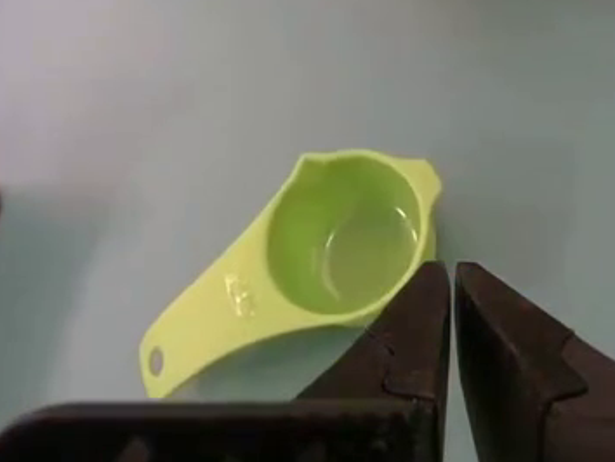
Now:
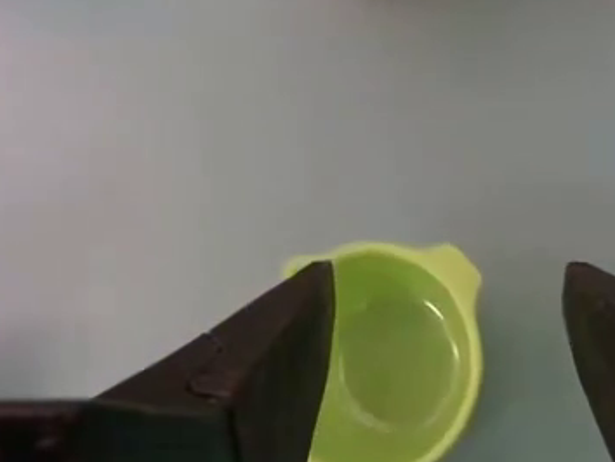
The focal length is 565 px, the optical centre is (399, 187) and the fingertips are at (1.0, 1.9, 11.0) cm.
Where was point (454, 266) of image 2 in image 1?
[423, 176]
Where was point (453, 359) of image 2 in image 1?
[409, 243]
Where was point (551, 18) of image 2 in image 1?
[568, 9]
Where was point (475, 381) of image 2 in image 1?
[415, 263]
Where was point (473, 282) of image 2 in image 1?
[434, 189]
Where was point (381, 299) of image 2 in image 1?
[365, 202]
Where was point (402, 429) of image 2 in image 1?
[348, 299]
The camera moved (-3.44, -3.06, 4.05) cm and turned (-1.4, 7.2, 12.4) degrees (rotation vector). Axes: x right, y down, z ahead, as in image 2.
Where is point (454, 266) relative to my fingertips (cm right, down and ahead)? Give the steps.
Same point in image 1: (423, 176)
Lens distortion: small
With the camera's turn undone = (423, 176) rotated by (1.4, -7.2, -12.4) degrees = (348, 165)
Disparity in x = 348 - 454 = -106 px
Pixels from centre = 348 - 399 = -51 px
Depth = (focal length * move right - pixels from centre * move ahead) / disparity = (565 * (-3.44) - (-51) * 4.05) / (-106) = (-1943.6 - (-206.55)) / (-106) = -1737.05 / (-106) = 16.4 cm
Right of the camera = (x - centre x) * depth / focal length = (454 - 399) * 16.4 / 565 = 1.6 cm
Down from the camera = (y - centre y) * depth / focal length = (266 - 187) * 16.4 / 565 = 2.3 cm
From the fingertips = (right, down, depth) - fingertips = (1.6, 2.3, 16.4) - (1.0, 1.9, 11.0) = (0.6, 0.4, 5.4) cm
Would closing now pinch that exact spot? no
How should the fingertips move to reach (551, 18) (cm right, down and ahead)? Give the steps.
Same point in image 1: (568, 9)
Lens distortion: small
With the camera's turn undone = (568, 9) rotated by (1.4, -7.2, -12.4) degrees = (452, -26)
Disparity in x = 452 - 551 = -99 px
Pixels from centre = 452 - 399 = 53 px
Depth = (focal length * move right - pixels from centre * move ahead) / disparity = (565 * (-3.44) - 53 * 4.05) / (-99) = (-1943.6 - 214.65) / (-99) = -2158.25 / (-99) = 21.8 cm
Right of the camera = (x - centre x) * depth / focal length = (551 - 399) * 21.8 / 565 = 5.9 cm
Down from the camera = (y - centre y) * depth / focal length = (18 - 187) * 21.8 / 565 = -6.5 cm
From the fingertips = (right, down, depth) - fingertips = (5.9, -6.5, 21.8) - (1.0, 1.9, 11.0) = (4.9, -8.4, 10.8) cm
Would closing now pinch that exact spot? no
